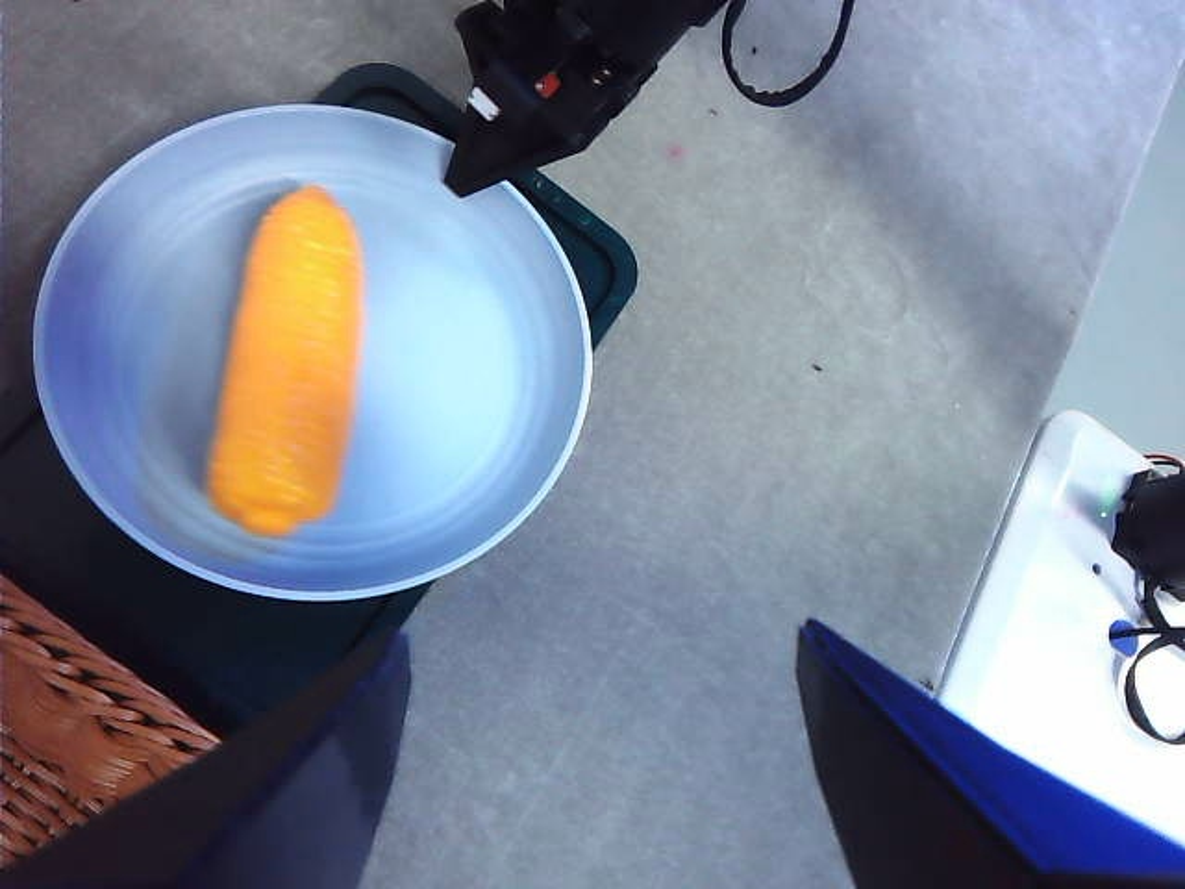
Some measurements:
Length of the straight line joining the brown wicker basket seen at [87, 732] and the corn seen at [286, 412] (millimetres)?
118
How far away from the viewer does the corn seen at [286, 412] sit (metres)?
0.300
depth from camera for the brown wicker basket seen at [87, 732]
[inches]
10.3
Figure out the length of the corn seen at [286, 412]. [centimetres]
14.0
